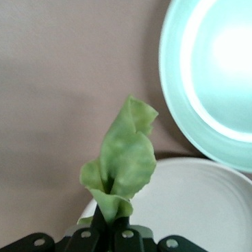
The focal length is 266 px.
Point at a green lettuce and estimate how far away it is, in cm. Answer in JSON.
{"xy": [124, 157], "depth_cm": 14.1}
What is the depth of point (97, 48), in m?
0.225
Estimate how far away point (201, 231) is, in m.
0.262
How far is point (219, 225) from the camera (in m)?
0.261
